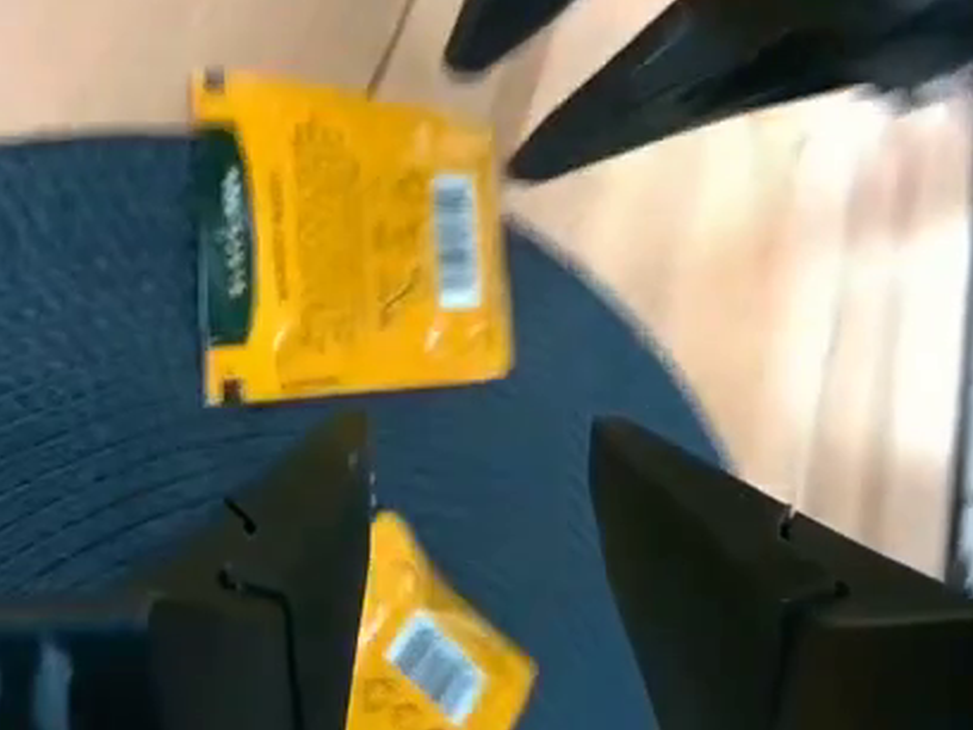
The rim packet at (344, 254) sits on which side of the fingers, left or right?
left

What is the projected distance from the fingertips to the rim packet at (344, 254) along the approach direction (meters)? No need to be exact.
0.06

